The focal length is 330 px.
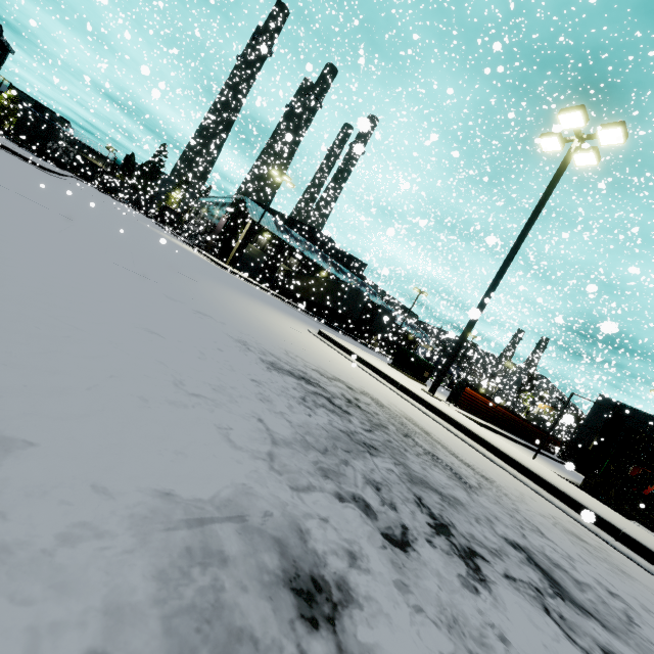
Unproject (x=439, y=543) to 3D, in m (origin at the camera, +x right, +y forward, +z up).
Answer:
(0.70, 2.02, -1.34)

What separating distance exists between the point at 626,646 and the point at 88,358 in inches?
148

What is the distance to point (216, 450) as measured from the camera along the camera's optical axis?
1666 mm

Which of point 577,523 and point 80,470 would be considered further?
point 577,523

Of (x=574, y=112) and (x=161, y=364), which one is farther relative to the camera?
(x=574, y=112)

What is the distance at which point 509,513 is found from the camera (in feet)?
11.4

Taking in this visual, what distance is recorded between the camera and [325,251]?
151ft

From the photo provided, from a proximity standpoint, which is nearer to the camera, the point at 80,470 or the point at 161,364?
the point at 80,470

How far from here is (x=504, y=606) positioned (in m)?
1.74

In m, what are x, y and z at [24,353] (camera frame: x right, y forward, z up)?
(-1.46, 1.58, -0.13)

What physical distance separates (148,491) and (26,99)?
109 m

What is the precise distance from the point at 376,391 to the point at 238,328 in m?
3.25

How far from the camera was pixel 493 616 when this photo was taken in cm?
161

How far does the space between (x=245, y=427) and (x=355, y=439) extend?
1308 mm

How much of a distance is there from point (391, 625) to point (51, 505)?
3.99 feet

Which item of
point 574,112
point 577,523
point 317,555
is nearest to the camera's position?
point 317,555

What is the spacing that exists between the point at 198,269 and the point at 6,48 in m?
92.7

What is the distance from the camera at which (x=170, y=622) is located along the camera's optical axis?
0.83m

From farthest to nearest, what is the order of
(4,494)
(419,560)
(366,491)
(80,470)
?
(366,491) > (419,560) > (80,470) > (4,494)

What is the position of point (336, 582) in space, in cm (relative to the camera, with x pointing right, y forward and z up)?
(4, 126, -99)

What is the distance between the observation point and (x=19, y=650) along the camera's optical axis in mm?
649

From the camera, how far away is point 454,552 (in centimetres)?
199

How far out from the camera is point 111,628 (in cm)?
76
